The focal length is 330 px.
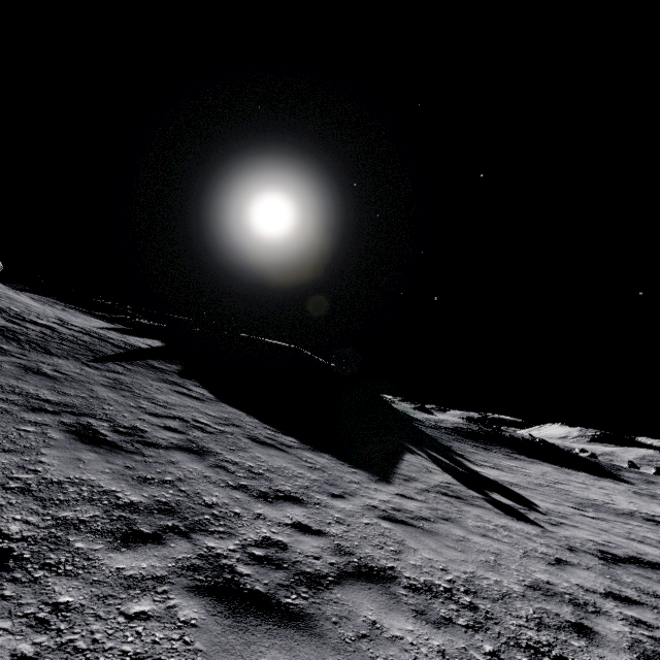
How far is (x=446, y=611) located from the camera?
13.0 feet

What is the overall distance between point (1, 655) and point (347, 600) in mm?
2896

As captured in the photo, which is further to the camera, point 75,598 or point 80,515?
point 80,515

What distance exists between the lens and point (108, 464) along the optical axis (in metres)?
5.02

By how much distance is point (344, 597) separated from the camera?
3680mm

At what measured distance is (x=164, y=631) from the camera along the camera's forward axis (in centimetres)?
262

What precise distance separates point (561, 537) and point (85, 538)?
10.5 meters

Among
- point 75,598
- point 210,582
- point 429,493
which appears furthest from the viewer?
point 429,493

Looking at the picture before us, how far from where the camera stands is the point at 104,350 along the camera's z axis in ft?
47.0

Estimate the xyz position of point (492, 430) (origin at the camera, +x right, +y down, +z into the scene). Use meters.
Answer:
(20.99, 13.00, 42.66)

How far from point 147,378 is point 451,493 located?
10864 mm

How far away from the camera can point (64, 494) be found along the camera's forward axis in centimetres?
396

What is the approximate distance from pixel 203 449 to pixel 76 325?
16953mm

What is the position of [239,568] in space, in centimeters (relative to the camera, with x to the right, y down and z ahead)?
(-100, 264, 365)

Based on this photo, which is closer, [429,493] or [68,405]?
[68,405]

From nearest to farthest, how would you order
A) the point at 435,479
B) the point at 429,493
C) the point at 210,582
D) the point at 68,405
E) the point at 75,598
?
the point at 75,598 < the point at 210,582 < the point at 68,405 < the point at 429,493 < the point at 435,479

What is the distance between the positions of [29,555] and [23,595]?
1.66ft

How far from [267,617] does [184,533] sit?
152cm

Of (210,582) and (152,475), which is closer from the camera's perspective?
(210,582)

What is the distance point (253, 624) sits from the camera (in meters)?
2.94

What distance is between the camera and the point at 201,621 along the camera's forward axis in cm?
281

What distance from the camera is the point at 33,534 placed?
321 centimetres

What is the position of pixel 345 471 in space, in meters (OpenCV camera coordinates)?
(0.43, 3.82, 8.89)
